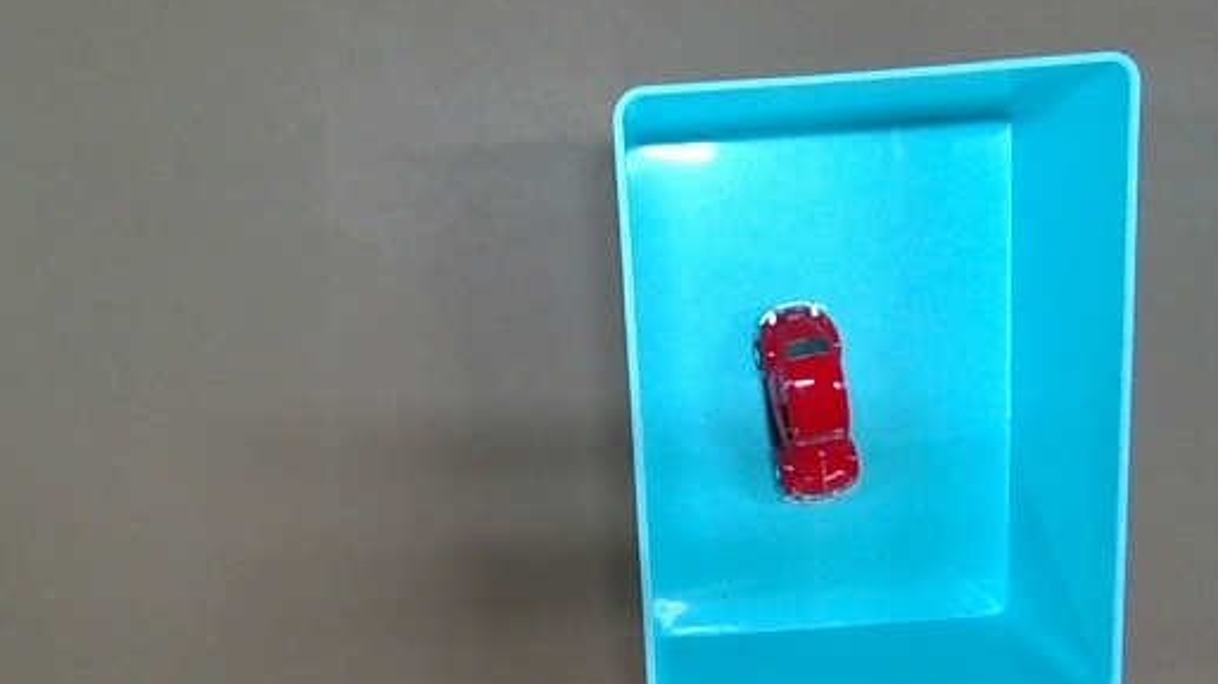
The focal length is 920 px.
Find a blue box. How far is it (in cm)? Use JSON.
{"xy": [946, 205], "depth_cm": 52.4}
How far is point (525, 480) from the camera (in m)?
0.553
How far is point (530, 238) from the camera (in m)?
0.530
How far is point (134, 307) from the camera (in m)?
0.537
